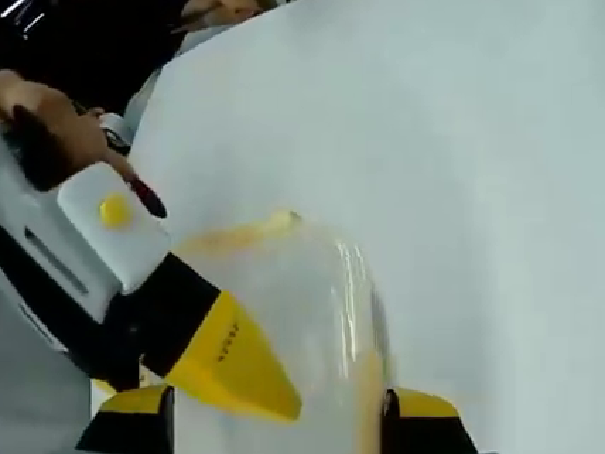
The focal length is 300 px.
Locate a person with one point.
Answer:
[89,12]

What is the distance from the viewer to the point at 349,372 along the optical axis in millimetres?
155

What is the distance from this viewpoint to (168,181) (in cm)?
28.6

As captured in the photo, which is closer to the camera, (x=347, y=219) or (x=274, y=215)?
(x=347, y=219)

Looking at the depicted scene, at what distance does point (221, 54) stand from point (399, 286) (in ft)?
1.294

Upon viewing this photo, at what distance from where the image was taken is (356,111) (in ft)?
0.761

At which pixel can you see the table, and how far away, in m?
[501, 139], 0.177 m

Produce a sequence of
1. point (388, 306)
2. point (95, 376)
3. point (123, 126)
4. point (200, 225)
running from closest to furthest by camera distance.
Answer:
point (95, 376), point (388, 306), point (200, 225), point (123, 126)

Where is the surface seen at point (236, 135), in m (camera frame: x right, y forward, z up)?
(-0.062, 0.273, 0.089)

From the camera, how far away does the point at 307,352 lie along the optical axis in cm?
16.8

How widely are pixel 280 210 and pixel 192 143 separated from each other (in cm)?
15.0

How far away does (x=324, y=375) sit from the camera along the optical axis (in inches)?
6.27

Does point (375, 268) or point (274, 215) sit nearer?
point (375, 268)

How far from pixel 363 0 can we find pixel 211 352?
0.437m

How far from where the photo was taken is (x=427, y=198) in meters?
0.182

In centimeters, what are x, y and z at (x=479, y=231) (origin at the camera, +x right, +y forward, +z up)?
(11.0, 16.1, -0.1)

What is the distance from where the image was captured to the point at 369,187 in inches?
7.87

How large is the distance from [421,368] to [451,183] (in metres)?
0.117

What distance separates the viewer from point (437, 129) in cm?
19.9
